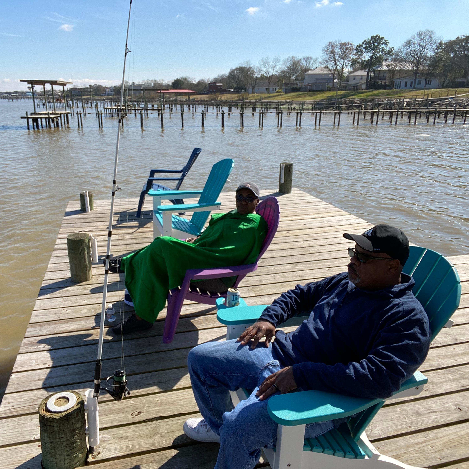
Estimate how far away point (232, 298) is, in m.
2.410
